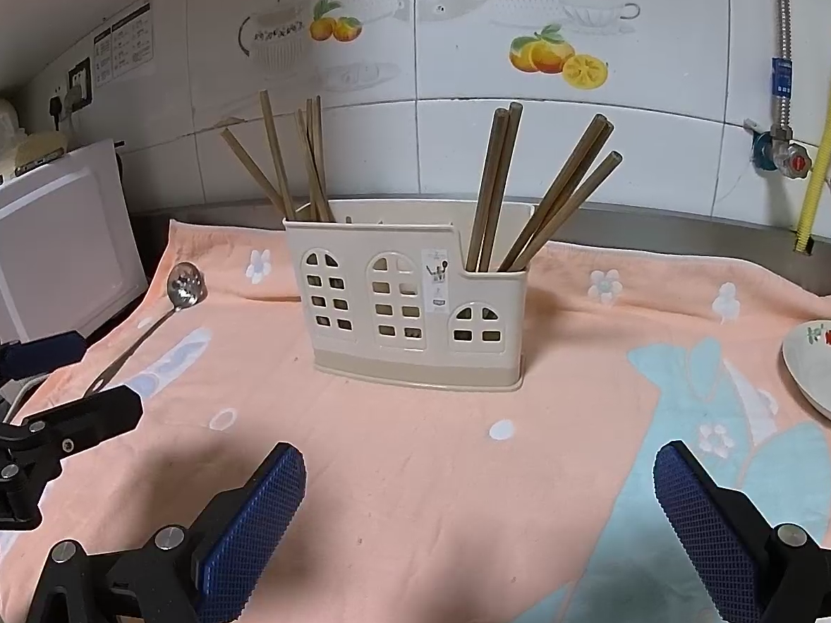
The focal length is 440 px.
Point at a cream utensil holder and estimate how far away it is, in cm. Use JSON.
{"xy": [393, 305], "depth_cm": 33.1}
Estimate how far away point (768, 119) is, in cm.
35.2
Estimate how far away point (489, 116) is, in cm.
41.7
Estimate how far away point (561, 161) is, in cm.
42.8
